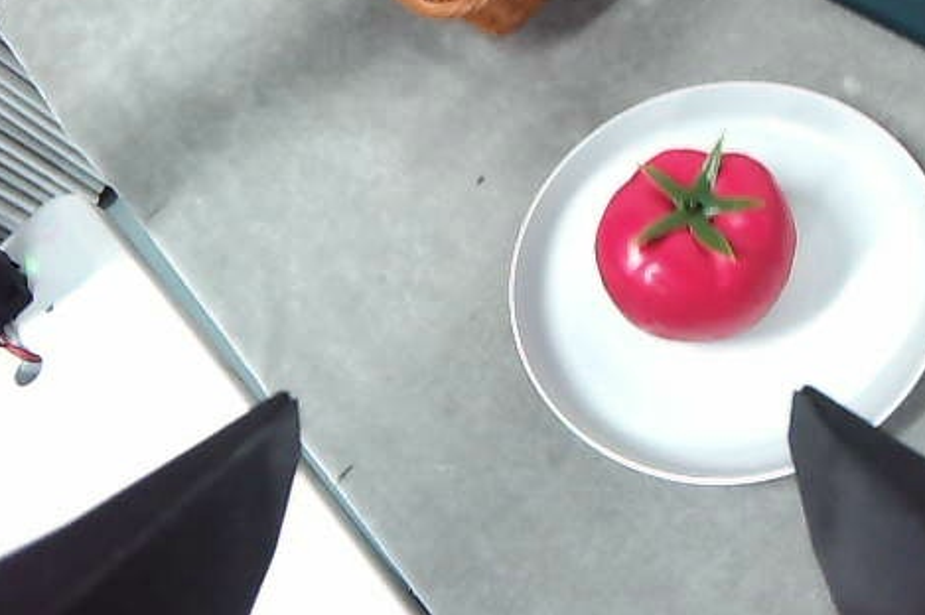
To slide the plate at (689, 412) away from the centre of the photo, which side of it should I push, right or left? left
To push the tomato at (697, 235) away from the gripper, which side of it should your hand go on, left or right, as seen from the camera? left
